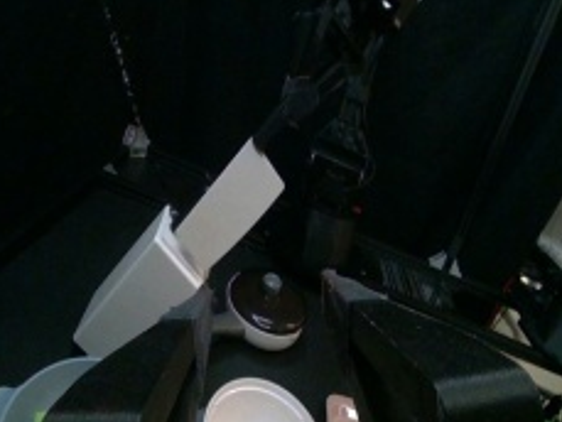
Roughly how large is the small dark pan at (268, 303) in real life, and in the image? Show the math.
Real span ≈ 11.5 cm
Opposite edges: (227, 296), (303, 323)
Span in the image = sqrt((303 - 227)^2 + (323 - 296)^2) = 81 px
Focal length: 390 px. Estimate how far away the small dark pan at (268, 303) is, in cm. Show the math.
Depth = focal length * real span / span in the image = 390 * 11.5 / 81 = 55.4 cm
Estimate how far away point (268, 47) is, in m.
0.880
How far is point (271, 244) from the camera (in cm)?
76.8
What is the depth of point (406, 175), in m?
0.978
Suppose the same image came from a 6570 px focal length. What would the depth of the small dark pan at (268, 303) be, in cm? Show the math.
Depth = focal length * real span / span in the image = 6570 * 11.5 / 81 = 932.8 cm
